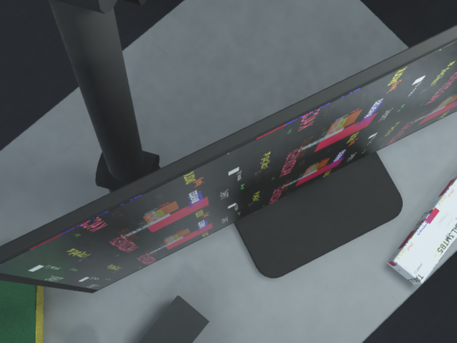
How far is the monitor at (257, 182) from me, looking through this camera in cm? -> Approx. 58cm
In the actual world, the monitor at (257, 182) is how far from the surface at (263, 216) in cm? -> Approx. 30cm
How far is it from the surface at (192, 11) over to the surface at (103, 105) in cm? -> Approx. 41cm
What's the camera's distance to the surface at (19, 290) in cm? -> Approx. 82cm
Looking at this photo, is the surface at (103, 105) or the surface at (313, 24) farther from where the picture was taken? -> The surface at (313, 24)
